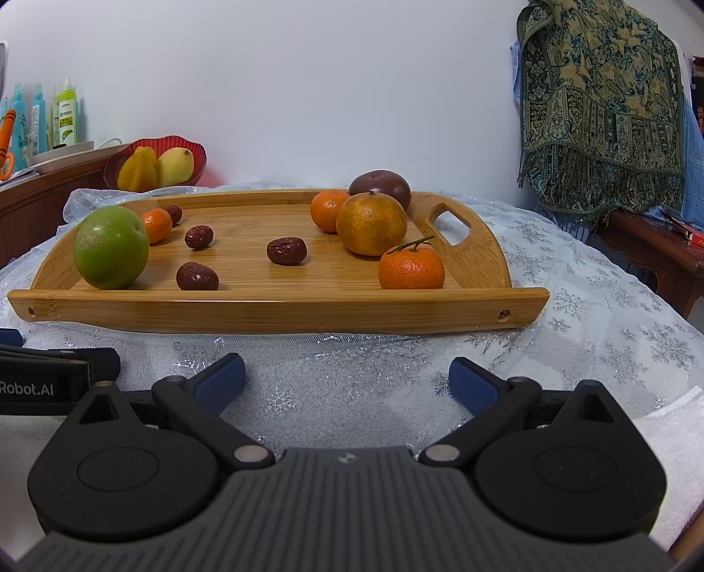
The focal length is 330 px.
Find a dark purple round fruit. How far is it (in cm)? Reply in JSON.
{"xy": [390, 183], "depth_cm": 30.6}
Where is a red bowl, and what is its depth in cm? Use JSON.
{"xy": [162, 144], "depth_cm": 59.0}
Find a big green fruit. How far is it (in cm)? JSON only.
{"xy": [111, 243], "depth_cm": 16.1}
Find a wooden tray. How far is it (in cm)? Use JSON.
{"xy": [333, 292], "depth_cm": 16.0}
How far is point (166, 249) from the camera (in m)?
0.253
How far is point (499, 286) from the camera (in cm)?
17.8
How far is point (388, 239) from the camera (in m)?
0.224
